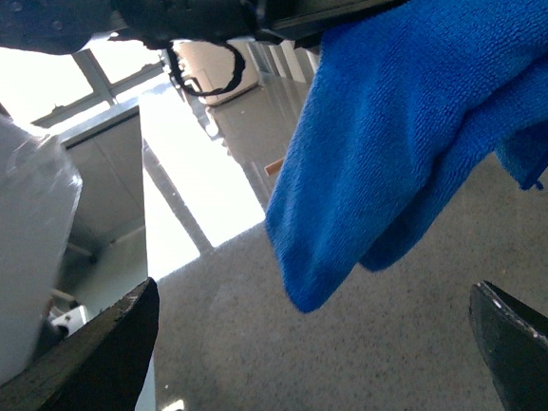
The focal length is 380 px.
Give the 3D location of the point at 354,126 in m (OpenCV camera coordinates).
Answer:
(0.042, -0.041, 0.196)

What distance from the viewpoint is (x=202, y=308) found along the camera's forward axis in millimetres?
555

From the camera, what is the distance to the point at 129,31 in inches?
9.83

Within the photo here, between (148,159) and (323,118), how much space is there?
117.6 cm

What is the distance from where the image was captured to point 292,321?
470mm

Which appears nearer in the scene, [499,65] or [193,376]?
[499,65]

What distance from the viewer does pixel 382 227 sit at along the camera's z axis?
204 mm

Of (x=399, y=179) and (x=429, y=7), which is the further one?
(x=399, y=179)

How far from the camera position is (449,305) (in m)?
0.408

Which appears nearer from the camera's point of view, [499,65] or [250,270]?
[499,65]

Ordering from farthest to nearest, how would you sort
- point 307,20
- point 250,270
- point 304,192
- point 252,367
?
point 250,270
point 252,367
point 304,192
point 307,20

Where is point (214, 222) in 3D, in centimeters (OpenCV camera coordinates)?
(-11.8, 3.4, 75.1)

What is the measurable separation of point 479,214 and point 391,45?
0.416 m

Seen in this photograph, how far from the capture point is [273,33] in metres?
0.194

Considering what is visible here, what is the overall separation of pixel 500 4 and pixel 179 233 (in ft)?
2.270

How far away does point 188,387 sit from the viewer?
0.449m

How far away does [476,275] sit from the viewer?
1.408 feet

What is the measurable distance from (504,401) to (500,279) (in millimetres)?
386

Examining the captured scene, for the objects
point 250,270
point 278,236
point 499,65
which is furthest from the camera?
point 250,270

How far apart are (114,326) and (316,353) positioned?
0.378 m

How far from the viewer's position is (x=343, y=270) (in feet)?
0.735

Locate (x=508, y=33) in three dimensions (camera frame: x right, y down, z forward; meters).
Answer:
(0.089, -0.065, 0.142)

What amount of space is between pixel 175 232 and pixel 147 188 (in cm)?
33.3
